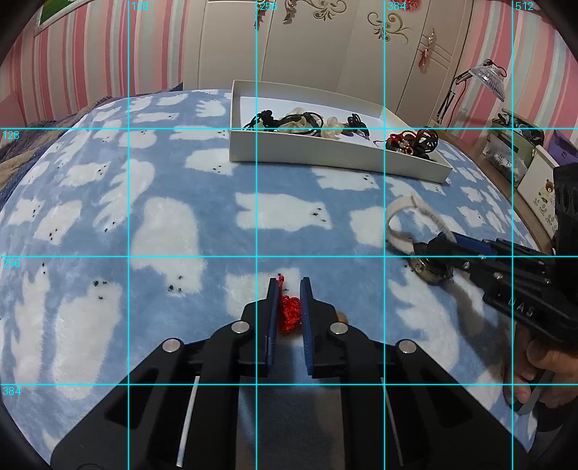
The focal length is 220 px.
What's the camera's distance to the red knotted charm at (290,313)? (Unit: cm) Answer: 11.1
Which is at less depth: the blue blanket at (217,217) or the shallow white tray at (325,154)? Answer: blue blanket
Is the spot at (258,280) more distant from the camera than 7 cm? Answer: Yes
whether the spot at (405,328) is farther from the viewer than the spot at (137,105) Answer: No
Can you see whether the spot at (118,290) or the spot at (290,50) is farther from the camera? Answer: spot at (290,50)
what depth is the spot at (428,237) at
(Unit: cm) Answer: 19.4
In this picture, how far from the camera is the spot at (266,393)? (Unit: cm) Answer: 8.9
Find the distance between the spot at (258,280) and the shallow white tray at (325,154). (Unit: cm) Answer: 15.3
